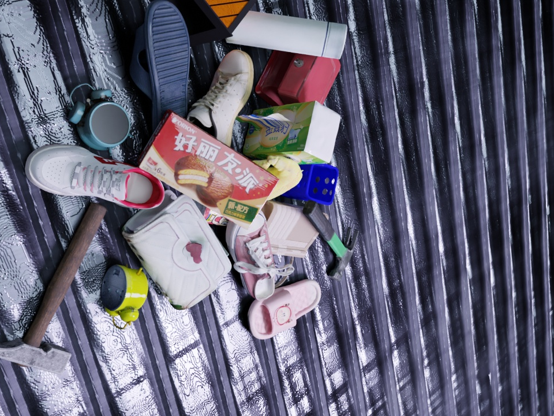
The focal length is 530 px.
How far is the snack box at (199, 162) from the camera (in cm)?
95.6
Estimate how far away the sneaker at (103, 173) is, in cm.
89.8
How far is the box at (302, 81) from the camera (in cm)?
112.4
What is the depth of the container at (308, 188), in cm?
116.0
